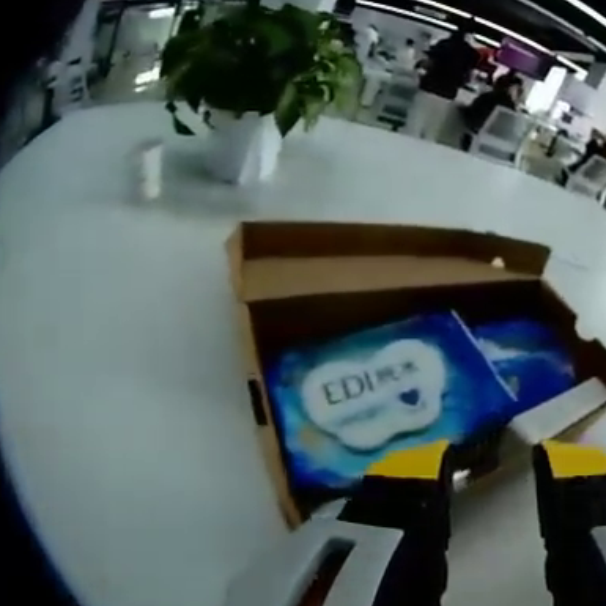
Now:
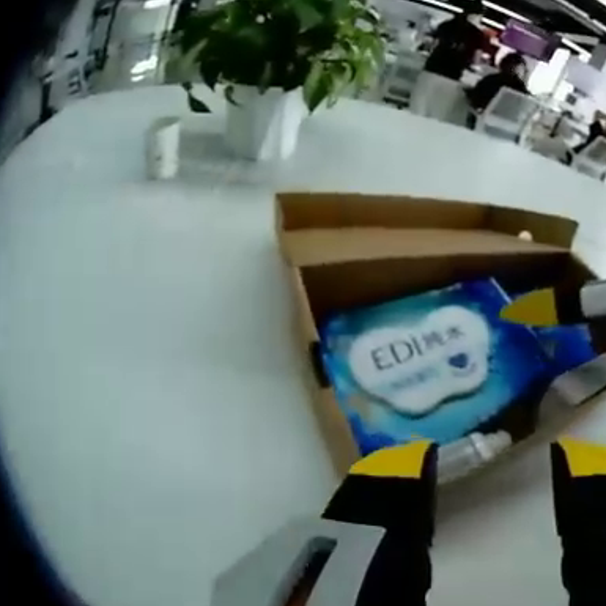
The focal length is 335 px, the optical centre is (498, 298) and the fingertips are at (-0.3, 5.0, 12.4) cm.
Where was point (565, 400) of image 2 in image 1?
[524, 440]
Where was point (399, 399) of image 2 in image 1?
[348, 434]
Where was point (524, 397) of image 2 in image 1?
[479, 435]
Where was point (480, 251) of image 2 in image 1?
[443, 281]
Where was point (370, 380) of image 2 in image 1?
[321, 414]
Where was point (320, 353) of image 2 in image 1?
[265, 389]
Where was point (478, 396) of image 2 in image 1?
[429, 434]
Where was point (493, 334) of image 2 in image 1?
[449, 369]
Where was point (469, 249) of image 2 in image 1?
[432, 280]
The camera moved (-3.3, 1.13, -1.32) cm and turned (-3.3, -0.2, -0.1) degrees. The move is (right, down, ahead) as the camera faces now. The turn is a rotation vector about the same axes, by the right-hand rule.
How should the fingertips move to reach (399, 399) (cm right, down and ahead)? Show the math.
Same point in image 1: (348, 434)
Lens distortion: too large to triangulate
Depth ≈ 21.1 cm
Right of the camera ≈ -6.7 cm
Down from the camera ≈ 6.8 cm
From the fingertips = (right, down, depth) − fingertips = (-6.7, 6.8, 21.1) − (-0.3, 5.0, 12.4) = (-6.4, 1.8, 8.7) cm
Between the fingers? no
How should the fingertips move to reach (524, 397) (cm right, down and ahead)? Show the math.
Same point in image 1: (479, 435)
Lens distortion: small
Without the rotation = (479, 435) rotated by (3.3, 0.2, 0.1) degrees = (480, 413)
Disparity in x = 480 − 524 = -44 px
Pixels from centre = 480 − 498 = -18 px
Depth = (focal length × move right − pixels from centre × move ahead) ÷ disparity = (335 × (-3.3) − (-18) × (-1.32)) ÷ (-44) = (-1105.5 − 23.76) ÷ (-44) = -1129.26 ÷ (-44) = 25.7 cm
Right of the camera ≈ 2.1 cm
Down from the camera ≈ 7.9 cm
From the fingertips = (right, down, depth) − fingertips = (2.1, 7.9, 25.7) − (-0.3, 5.0, 12.4) = (2.4, 2.9, 13.3) cm
Between the fingers? no
